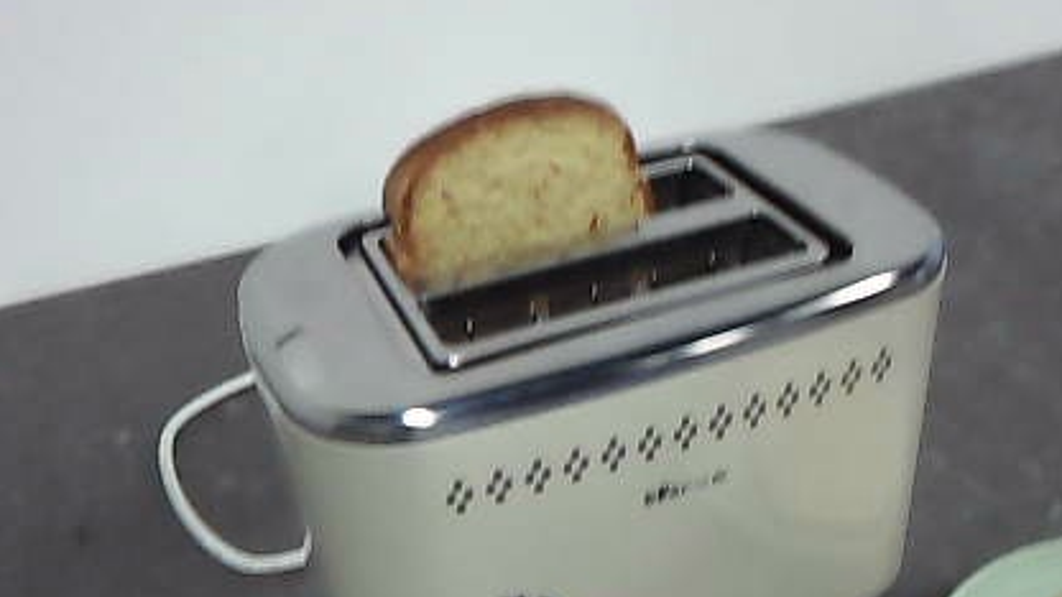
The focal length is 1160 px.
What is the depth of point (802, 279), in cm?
39.5
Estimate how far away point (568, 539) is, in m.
0.396
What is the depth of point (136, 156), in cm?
78.0
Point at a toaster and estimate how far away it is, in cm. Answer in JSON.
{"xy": [652, 429], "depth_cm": 38.2}
